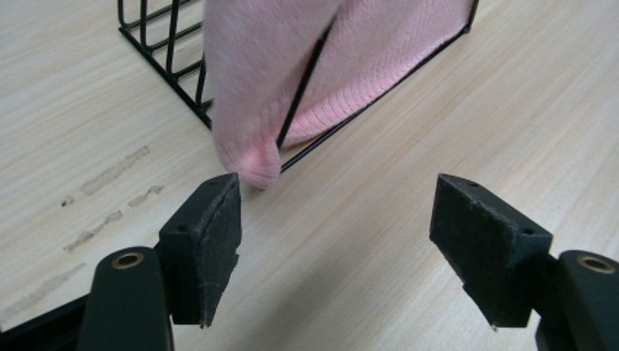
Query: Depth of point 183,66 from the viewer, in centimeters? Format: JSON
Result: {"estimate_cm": 21.1}
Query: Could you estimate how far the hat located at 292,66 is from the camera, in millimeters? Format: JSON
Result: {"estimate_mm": 107}
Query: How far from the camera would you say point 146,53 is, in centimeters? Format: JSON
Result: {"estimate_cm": 21.0}
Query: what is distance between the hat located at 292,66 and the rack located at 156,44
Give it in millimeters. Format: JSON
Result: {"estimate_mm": 154}
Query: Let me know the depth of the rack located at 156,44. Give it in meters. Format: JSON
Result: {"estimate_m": 0.213}
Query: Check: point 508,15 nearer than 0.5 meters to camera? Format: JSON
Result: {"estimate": true}
